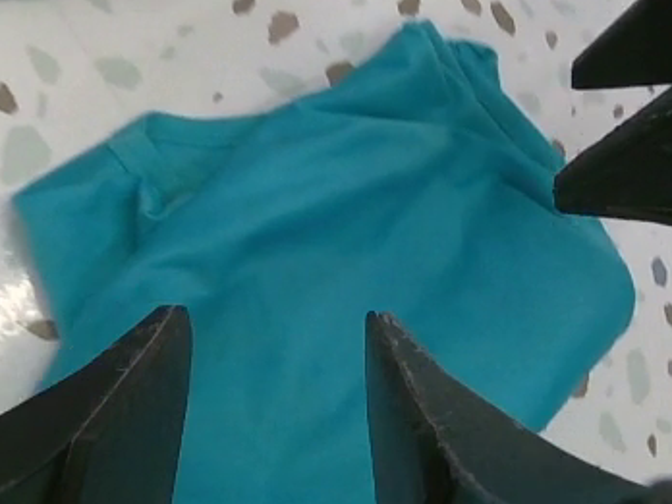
please estimate depth for the surface at (253, 358)
Roughly is fine.
=> Approximately 27 centimeters
What's the distance to the surface at (298, 454) from the camera position? Roughly is fine.
=> Approximately 27 centimeters
Looking from the camera, how much further away is the surface at (665, 367) than the surface at (356, 126)? Roughly is fine.
=> Approximately 10 centimeters
what depth is the surface at (661, 51) at
Roughly is fine.
=> Approximately 27 centimeters
